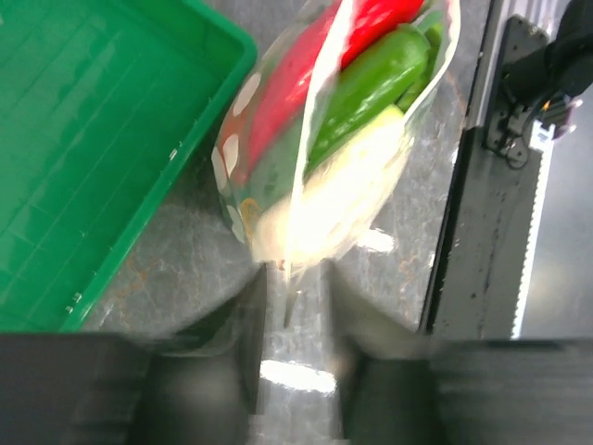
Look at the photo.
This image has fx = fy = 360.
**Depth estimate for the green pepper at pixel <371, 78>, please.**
approximately 17.8 centimetres

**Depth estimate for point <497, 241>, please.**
approximately 45.4 centimetres

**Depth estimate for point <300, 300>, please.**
approximately 37.1 centimetres

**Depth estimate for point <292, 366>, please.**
approximately 36.2 centimetres

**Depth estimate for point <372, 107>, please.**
approximately 18.1 centimetres

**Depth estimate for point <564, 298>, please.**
approximately 48.7 centimetres

